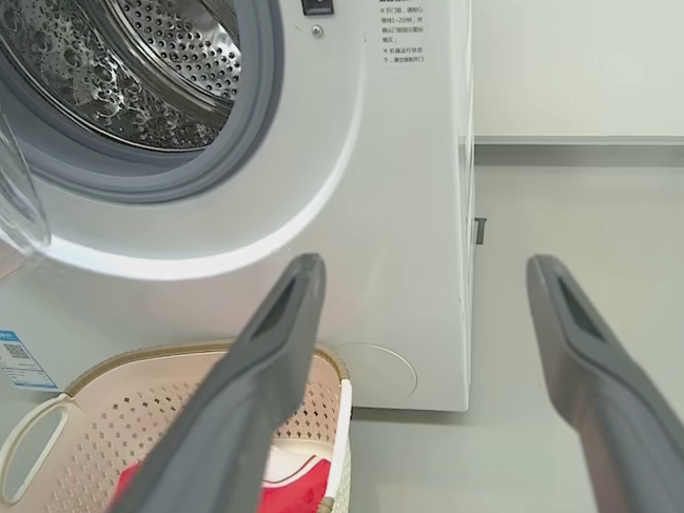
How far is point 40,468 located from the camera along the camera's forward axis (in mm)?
458

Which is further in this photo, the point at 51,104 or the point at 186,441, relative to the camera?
the point at 51,104

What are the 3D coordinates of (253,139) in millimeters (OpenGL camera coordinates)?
(-67, 89, -398)

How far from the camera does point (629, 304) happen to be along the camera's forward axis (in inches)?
25.60

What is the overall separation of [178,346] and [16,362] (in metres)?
0.239

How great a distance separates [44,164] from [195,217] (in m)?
0.134

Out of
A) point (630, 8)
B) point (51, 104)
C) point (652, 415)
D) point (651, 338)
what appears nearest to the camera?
point (652, 415)

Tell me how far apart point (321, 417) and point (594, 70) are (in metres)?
0.716

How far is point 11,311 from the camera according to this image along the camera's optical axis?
1.873 ft

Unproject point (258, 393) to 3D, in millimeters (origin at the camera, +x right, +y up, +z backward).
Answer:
(-11, -19, -75)

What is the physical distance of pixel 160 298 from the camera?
20.01 inches

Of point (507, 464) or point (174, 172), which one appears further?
point (507, 464)

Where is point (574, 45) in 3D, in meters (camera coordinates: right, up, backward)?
(0.386, 0.351, -0.801)

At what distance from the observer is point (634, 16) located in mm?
747

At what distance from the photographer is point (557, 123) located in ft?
2.949

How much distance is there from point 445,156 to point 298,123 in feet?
0.368

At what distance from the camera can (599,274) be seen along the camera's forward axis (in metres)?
0.704

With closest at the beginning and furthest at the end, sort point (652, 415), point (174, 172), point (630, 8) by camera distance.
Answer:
1. point (652, 415)
2. point (174, 172)
3. point (630, 8)

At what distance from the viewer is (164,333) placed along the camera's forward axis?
53.9 centimetres

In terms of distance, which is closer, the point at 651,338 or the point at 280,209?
the point at 280,209

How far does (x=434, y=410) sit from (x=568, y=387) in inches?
19.23

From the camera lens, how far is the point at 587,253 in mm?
745

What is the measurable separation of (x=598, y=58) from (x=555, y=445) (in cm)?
63.5
